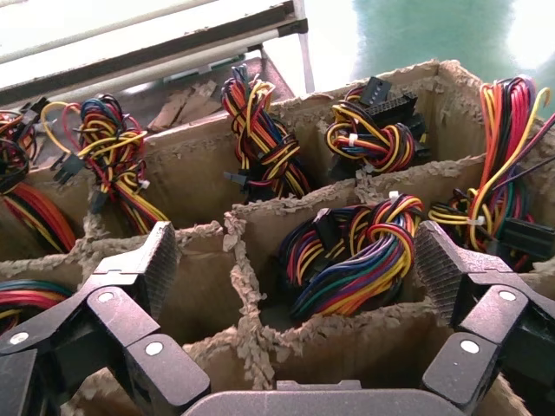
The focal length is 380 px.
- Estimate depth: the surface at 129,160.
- 0.268 m
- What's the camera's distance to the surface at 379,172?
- 0.250 m
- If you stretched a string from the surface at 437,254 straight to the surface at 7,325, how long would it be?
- 0.248 m
